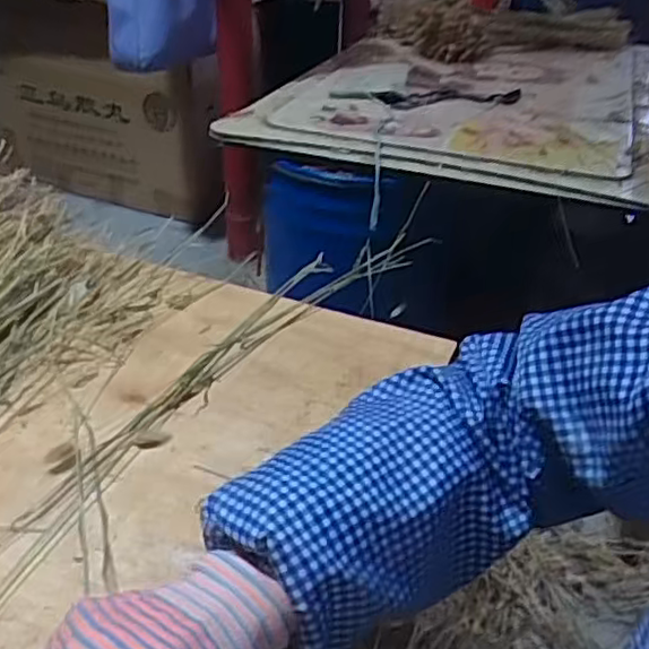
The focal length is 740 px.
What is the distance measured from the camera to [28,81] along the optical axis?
209.4 cm

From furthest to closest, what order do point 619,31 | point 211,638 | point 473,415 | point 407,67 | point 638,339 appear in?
point 619,31, point 407,67, point 473,415, point 638,339, point 211,638

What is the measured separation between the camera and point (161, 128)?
1979mm

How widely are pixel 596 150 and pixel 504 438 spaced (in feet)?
3.006

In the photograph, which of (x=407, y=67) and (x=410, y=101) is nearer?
(x=410, y=101)

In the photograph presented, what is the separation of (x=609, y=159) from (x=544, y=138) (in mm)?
122

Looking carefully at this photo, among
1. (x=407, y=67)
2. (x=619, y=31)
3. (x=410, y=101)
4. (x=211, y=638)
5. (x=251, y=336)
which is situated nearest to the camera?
(x=211, y=638)

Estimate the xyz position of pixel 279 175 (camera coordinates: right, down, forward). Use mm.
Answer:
(-73, -244, 1219)

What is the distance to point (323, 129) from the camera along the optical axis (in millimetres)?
1261

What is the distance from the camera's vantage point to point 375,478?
1.258 ft

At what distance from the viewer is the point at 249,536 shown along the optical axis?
350 millimetres

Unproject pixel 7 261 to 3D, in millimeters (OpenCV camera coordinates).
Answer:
(-297, -59, 694)

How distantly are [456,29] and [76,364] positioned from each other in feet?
4.553

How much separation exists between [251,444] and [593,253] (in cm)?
116.6

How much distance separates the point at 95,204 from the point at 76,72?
0.358 m

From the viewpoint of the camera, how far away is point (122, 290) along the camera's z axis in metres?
0.706

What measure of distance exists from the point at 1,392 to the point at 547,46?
5.446 ft

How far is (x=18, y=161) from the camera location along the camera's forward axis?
83.82 inches

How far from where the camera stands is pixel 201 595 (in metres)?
0.342

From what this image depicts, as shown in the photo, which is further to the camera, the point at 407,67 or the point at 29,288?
the point at 407,67

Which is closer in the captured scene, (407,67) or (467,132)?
(467,132)

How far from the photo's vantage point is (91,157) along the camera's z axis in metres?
2.088

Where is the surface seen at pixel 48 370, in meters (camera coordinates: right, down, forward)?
(-0.228, 0.038, 0.609)
